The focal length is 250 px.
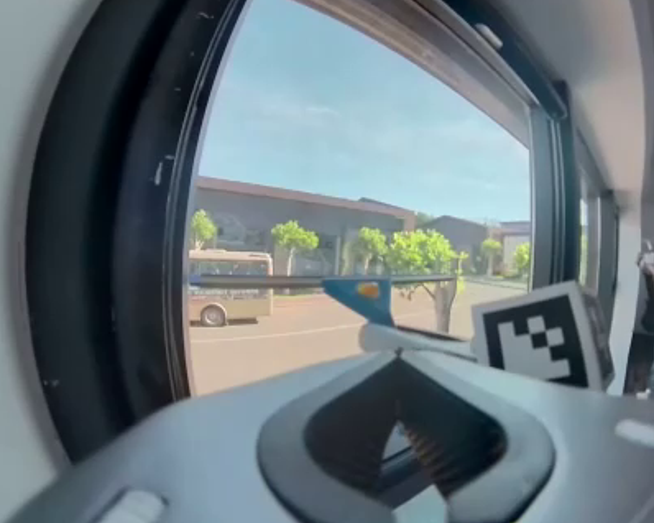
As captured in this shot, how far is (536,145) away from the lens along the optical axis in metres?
0.458

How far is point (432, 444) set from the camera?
82 millimetres

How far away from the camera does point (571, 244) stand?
1.361 ft

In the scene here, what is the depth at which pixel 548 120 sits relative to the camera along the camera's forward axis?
1.370 ft

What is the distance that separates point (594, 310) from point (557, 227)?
530mm

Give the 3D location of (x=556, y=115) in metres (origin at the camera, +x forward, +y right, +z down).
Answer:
(0.400, 0.577, -0.380)

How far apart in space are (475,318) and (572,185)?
613mm

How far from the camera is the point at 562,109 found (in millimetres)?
383

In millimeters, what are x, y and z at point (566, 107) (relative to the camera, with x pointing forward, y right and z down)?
(384, 609, -408)

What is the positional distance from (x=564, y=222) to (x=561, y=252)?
0.076 metres

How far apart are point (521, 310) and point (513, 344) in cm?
2.0

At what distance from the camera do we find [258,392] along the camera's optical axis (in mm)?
80

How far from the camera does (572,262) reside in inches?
16.36

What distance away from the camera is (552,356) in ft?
0.295

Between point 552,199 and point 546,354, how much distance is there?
23.28 inches

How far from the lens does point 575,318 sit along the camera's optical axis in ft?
0.282

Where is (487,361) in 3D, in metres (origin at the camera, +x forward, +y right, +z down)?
(0.116, 0.086, 0.058)

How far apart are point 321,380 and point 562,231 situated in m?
0.665
